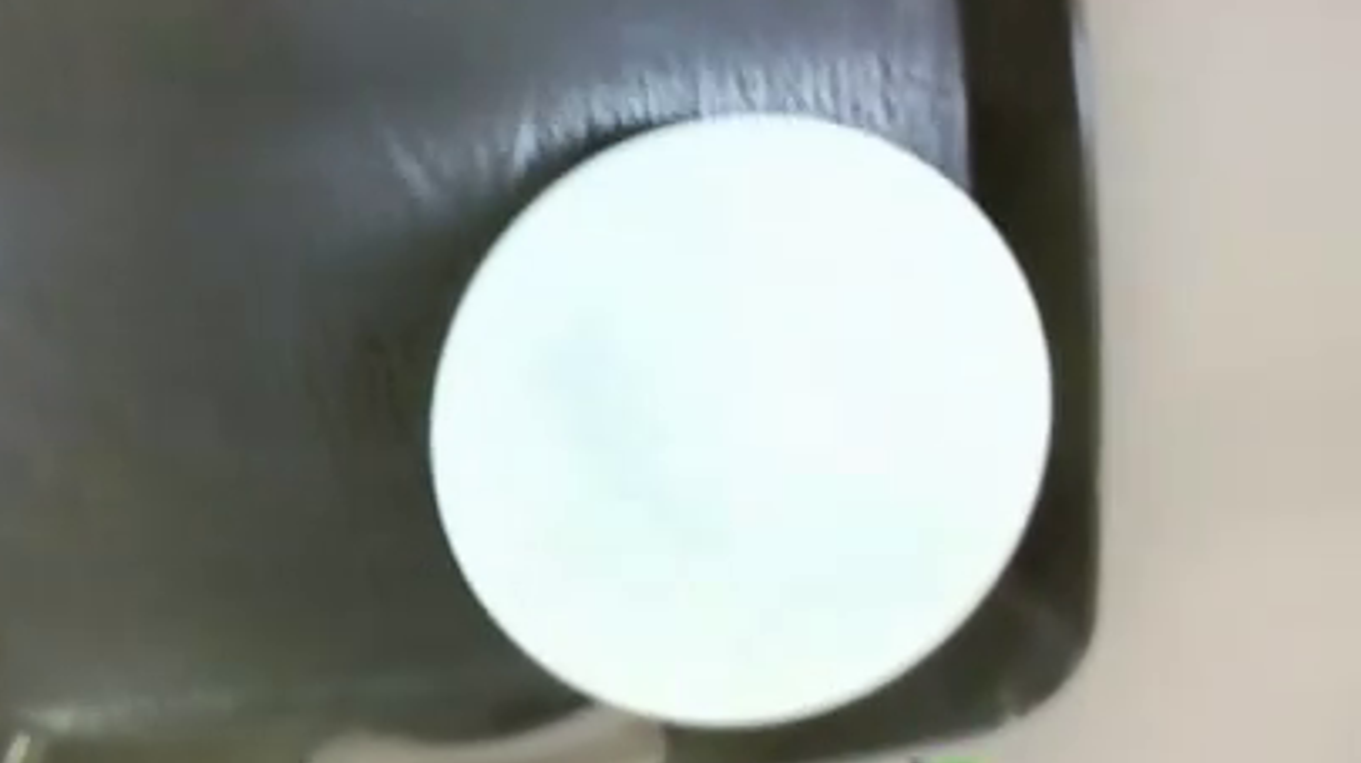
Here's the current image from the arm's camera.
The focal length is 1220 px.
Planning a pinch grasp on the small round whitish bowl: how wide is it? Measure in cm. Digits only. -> 11.3
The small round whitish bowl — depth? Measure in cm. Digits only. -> 21.3
